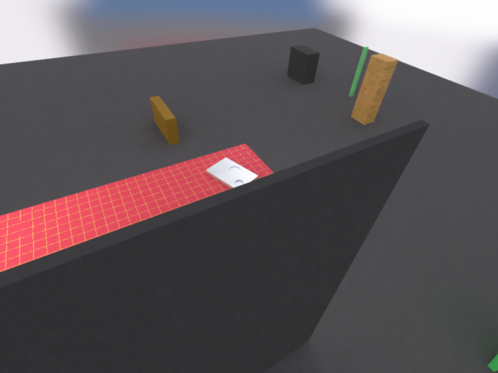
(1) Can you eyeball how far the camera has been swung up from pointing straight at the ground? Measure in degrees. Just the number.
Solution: 47
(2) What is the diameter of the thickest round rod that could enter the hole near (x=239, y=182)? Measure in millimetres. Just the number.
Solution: 36
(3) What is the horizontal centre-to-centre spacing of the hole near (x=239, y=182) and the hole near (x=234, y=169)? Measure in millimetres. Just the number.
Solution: 81
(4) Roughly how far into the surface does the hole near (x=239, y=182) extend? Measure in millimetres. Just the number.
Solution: 6
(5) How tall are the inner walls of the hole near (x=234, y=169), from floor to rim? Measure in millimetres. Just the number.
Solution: 4
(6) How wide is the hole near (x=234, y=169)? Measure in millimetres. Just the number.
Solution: 51
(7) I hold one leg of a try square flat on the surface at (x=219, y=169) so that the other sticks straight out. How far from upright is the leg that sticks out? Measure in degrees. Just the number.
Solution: 0
